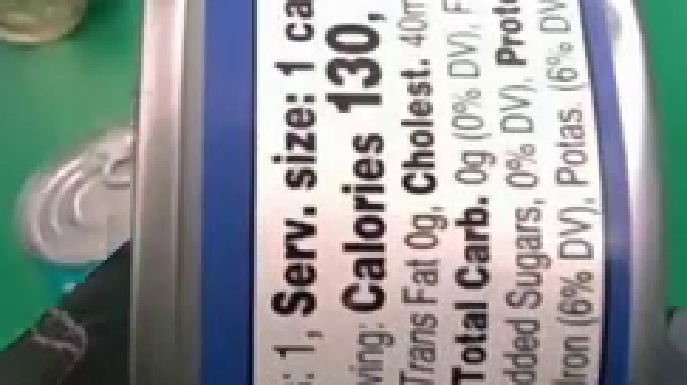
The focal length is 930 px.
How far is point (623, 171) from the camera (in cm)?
5.7
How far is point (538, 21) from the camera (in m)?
0.061
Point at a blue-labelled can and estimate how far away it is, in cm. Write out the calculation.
Pixel: (394, 148)
Opposite edges: (142, 191), (659, 209)
Span in pixels = sqrt((659 - 142)^2 + (209 - 191)^2) = 517 px
True span: about 3.2 cm
Depth = focal length * true span / span in pixels = 930 * 3.2 / 517 = 5.8 cm
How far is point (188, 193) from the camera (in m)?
0.055
